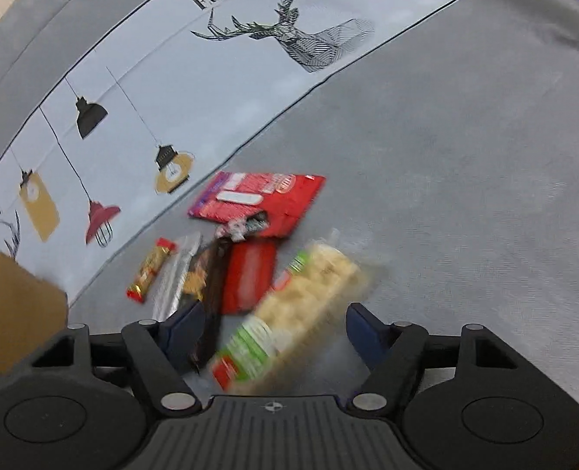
Looking at this photo, would you say the surface at [329, 364] is nearer to the camera than the surface at [170, 50]?
Answer:
Yep.
What's the camera's distance to the surface at [62, 339]?
Answer:
0.074 m.
depth of the surface at [63, 58] relative to the surface at [279, 182], how much more
Answer:
0.103 m.
what is distance of the surface at [278, 169] to the camera
Answer:
0.289 m.
